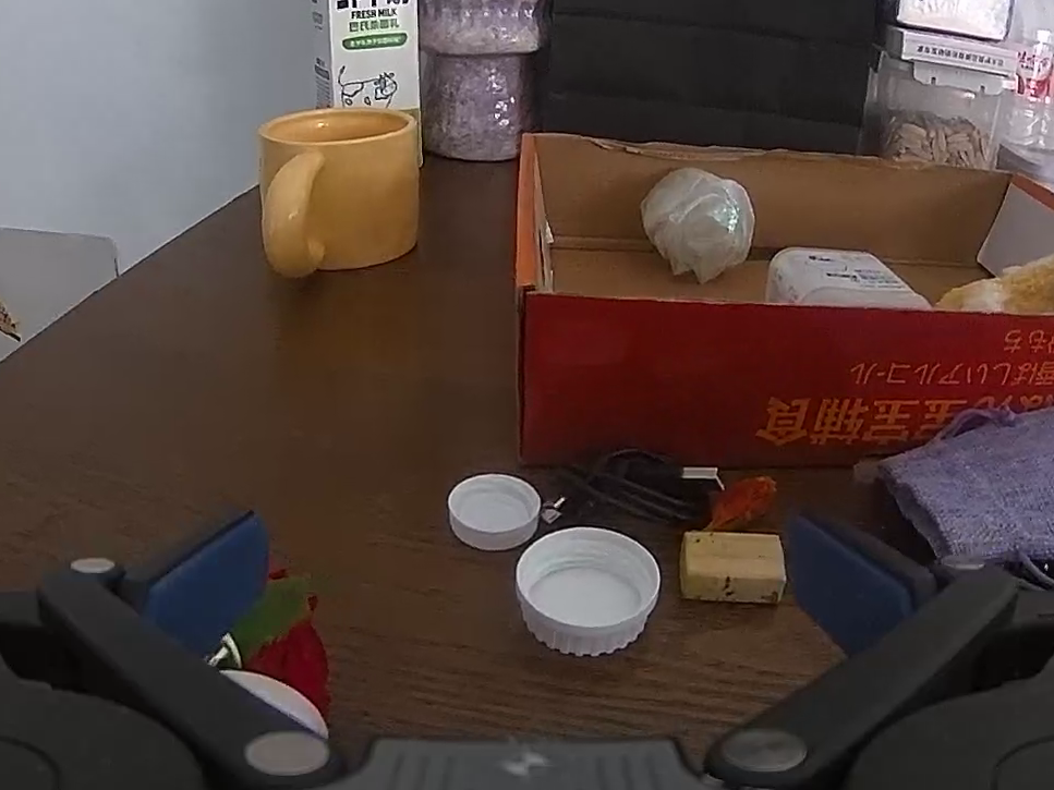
Q1. If you stuck a marker halfway between the white plastic lid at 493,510 and the translucent white plastic bottle at 1038,38, which side of the marker would the translucent white plastic bottle at 1038,38 be on, left or right?
A1. right

Q2. Compared with the yellow mug, does the white plastic lid have more room between it and the photo's top edge?
A2. yes

Q3. If the translucent white plastic bottle at 1038,38 were nudged slightly to the right from the camera's view, would the translucent white plastic bottle at 1038,38 and the yellow mug end up further apart or closer together?
A3. further apart

Q4. Would a stick that only spans the distance from the camera to the white plastic lid be long enough to touch the translucent white plastic bottle at 1038,38 from the camera?
A4. no

